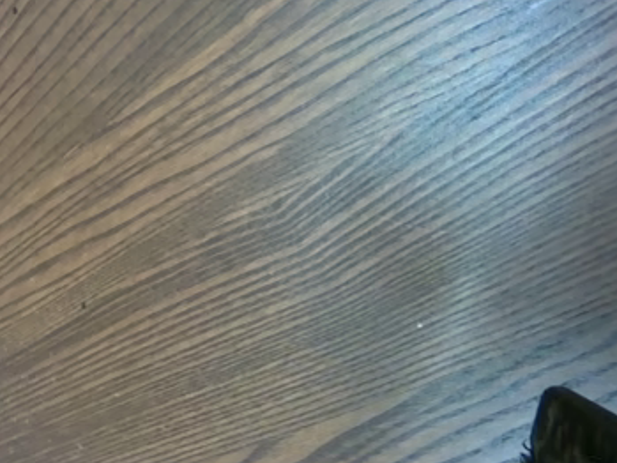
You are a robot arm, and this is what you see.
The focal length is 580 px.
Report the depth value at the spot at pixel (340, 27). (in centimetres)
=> Somewhere near 21.9 cm.
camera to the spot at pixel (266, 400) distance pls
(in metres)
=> It's 0.254 m away.
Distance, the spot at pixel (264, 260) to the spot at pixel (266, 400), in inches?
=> I'd say 2.5 in.
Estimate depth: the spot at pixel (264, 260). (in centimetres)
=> It's about 24.5 cm away.
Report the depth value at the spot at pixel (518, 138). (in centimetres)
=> Depth: 20.3 cm.
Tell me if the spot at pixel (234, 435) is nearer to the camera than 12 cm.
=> No.
